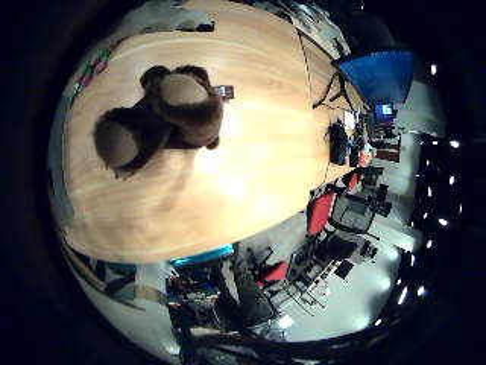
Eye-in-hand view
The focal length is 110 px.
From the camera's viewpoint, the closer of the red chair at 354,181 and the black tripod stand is the black tripod stand.
